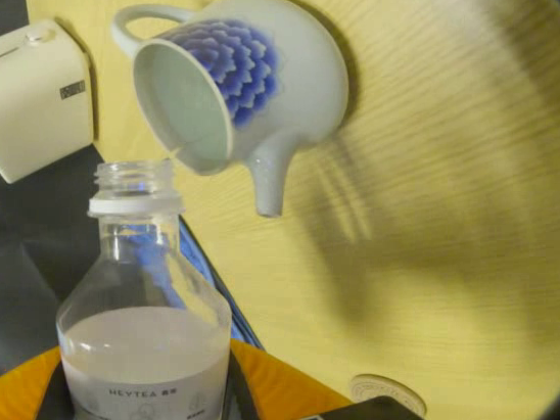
straight-line distance the point at (141, 371) to the point at (0, 192) (centimetres) = 48.5
the point at (198, 301) camera range (centimetres) = 10.4
depth at the point at (41, 248) (centimetres) = 38.4
the point at (0, 192) observed depth (centimetres) = 36.4
less depth (the point at (293, 243) vs the point at (141, 371)) = point at (141, 371)
depth reading for the point at (338, 302) (centimetres) = 27.3
